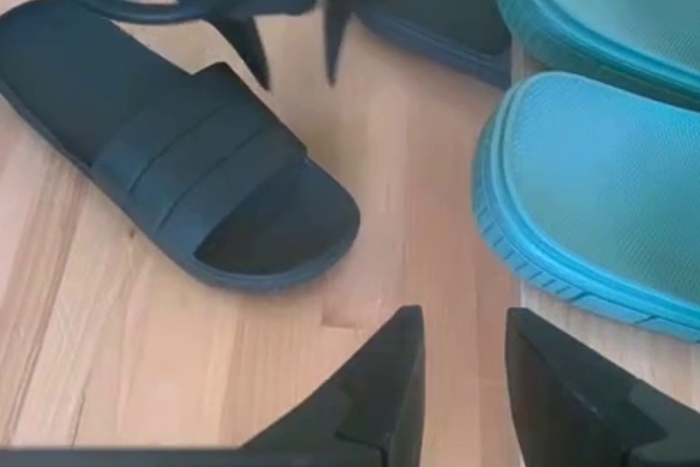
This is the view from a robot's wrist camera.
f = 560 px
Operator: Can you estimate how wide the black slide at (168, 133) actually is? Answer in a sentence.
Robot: My estimate is 3.7 inches.
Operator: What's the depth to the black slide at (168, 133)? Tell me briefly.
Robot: Around 11.4 inches.
